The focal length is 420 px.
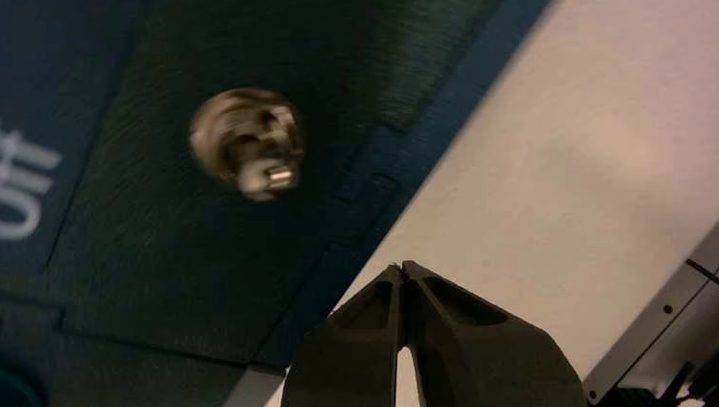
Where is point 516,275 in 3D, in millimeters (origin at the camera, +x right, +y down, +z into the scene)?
(90, 41, 233)

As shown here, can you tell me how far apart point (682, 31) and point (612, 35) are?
0.036 metres

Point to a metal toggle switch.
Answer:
[249, 153]

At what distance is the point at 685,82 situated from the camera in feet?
0.622

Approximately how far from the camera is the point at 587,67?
174 mm

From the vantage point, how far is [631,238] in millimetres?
239

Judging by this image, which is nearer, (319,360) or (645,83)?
(319,360)

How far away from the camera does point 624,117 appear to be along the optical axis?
0.192 metres

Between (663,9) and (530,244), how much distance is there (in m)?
0.122

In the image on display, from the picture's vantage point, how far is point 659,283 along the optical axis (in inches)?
10.64

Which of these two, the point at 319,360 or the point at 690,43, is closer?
the point at 319,360

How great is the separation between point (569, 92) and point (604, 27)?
2.8 centimetres

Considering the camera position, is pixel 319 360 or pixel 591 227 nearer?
pixel 319 360

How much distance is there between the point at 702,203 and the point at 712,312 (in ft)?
0.883

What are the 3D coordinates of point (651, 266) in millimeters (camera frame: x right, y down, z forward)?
(187, 40, 258)

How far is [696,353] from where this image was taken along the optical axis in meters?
0.428

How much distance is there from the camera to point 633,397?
46.3 cm

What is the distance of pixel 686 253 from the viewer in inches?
10.27
